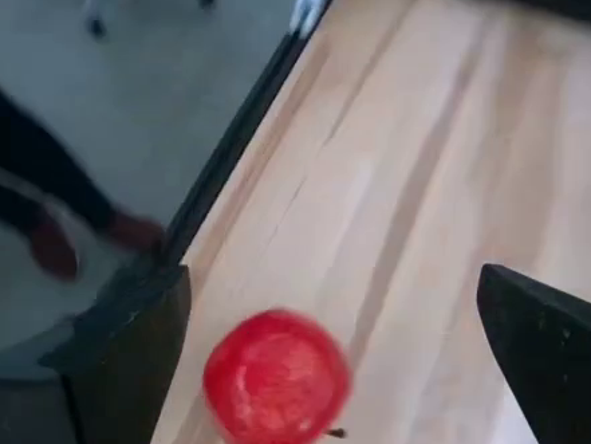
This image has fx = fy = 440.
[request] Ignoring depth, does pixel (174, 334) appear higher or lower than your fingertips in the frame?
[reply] Lower.
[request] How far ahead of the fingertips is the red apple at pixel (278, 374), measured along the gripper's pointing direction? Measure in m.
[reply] About 0.083 m.
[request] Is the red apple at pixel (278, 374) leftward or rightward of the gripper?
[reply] Left.
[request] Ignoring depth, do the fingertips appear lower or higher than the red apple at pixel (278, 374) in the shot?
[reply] Higher.
